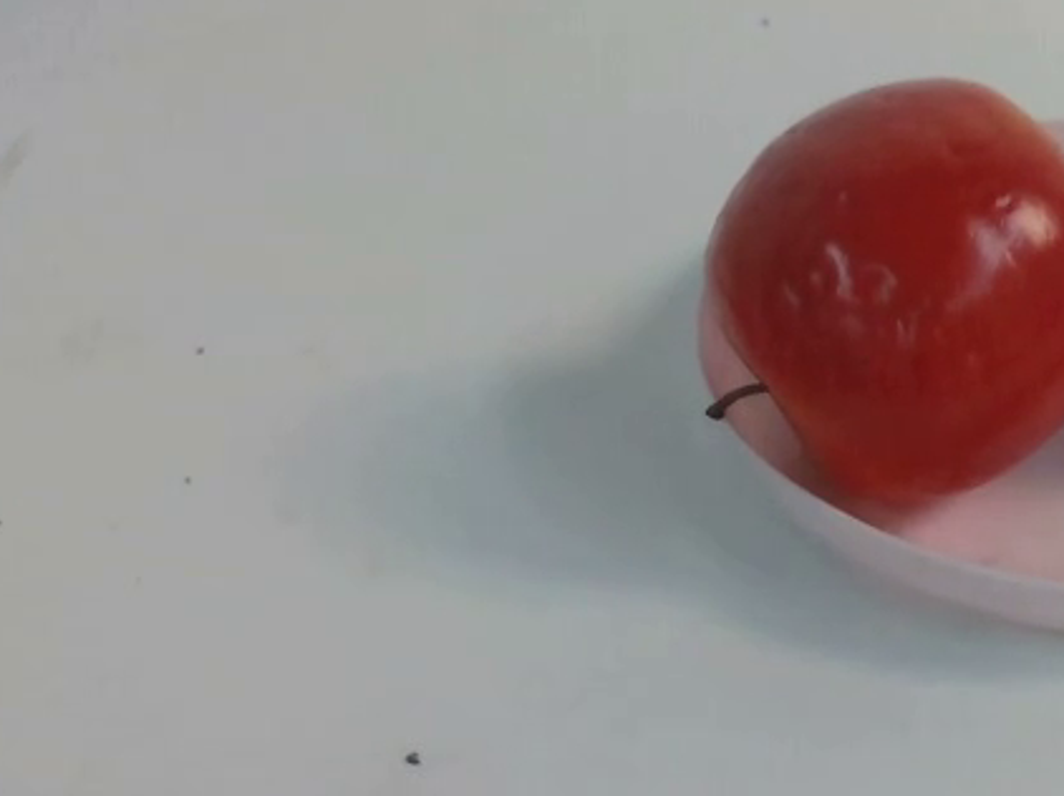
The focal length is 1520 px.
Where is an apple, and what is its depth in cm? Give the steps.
Pixel: (916, 288)
Edge pixels: (808, 116), (1034, 447)
Span in pixels = sqrt((1034 - 808)^2 + (447 - 116)^2) = 401 px
True span: about 7.6 cm
Depth = focal length * true span / span in pixels = 1520 * 7.6 / 401 = 28.8 cm
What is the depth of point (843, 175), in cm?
27.1
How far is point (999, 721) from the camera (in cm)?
28.3
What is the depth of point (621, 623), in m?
0.31
